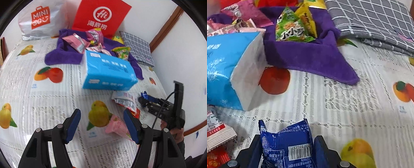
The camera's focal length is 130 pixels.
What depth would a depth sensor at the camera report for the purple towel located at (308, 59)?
I'd estimate 7 inches.

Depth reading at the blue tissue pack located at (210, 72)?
Close to 4 inches.

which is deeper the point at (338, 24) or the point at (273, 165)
The farther one is the point at (338, 24).

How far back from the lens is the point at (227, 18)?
12 inches, roughly.

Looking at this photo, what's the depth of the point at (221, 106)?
It's about 5 inches away.

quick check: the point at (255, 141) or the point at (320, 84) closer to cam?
The point at (255, 141), I think.

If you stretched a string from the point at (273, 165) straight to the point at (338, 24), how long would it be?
~11 inches

